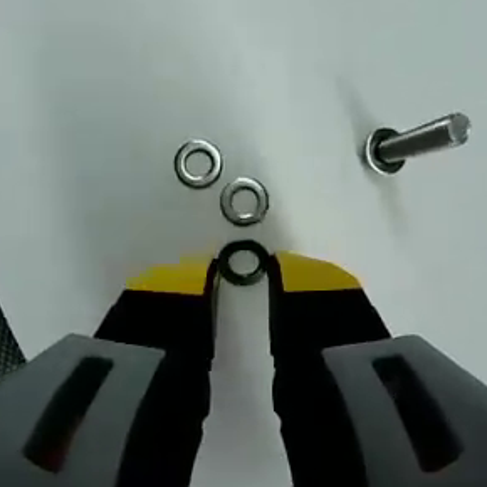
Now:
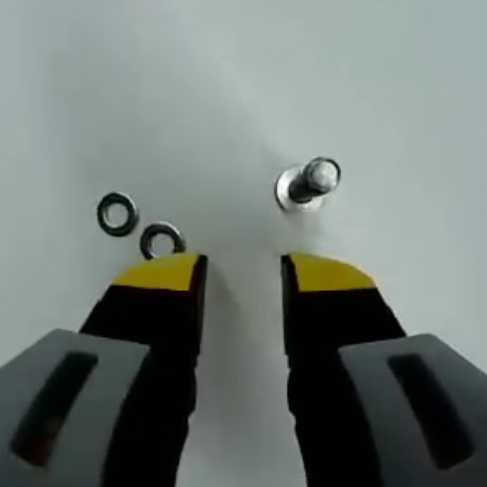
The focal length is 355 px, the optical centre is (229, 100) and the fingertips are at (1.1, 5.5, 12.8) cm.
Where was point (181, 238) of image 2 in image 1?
[265, 197]
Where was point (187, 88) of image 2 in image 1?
[284, 43]
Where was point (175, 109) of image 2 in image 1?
[271, 63]
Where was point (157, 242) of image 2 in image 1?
[238, 199]
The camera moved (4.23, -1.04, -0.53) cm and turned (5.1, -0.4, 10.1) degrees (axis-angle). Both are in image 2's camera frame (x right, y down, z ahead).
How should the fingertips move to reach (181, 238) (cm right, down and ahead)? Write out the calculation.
Same point in image 1: (265, 197)
Lens distortion: small
Corrected for the turn = (265, 197) rotated by (-5.1, 0.4, -10.1) degrees = (288, 223)
Disparity in x = 288 - 181 = 107 px
Pixels from centre = 288 - 229 = 59 px
Depth = (focal length × move right - pixels from centre × move ahead) / disparity = (355 × 4.23 - 59 × (-0.53)) / 107 = (1501.65 - (-31.27)) / 107 = 1532.92 / 107 = 14.3 cm
Right of the camera ≈ -2.0 cm
Down from the camera ≈ 5.9 cm
Offset = (right, down, depth) - fingertips = (-2.0, 5.9, 14.3) - (1.1, 5.5, 12.8) = (-3.1, 0.4, 1.5) cm
Between the fingers? no
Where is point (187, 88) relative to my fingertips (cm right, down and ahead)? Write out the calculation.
Same point in image 1: (284, 43)
Lens distortion: small
Corrected for the turn = (284, 43) rotated by (-5.1, 0.4, -10.1) degrees = (278, 66)
Disparity in x = 278 - 187 = 91 px
Pixels from centre = 278 - 229 = 49 px
Depth = (focal length × move right - pixels from centre × move ahead) / disparity = (355 × 4.23 - 49 × (-0.53)) / 91 = (1501.65 - (-25.97)) / 91 = 1527.62 / 91 = 16.8 cm
Right of the camera = (x - centre x) × depth / focal length = (187 - 229) × 16.8 / 355 = -2.0 cm
Down from the camera = (y - centre y) × depth / focal length = (88 - 100) × 16.8 / 355 = -0.6 cm
Offset = (right, down, depth) - fingertips = (-2.0, -0.6, 16.8) - (1.1, 5.5, 12.8) = (-3.1, -6.1, 4.0) cm
Between the fingers? no
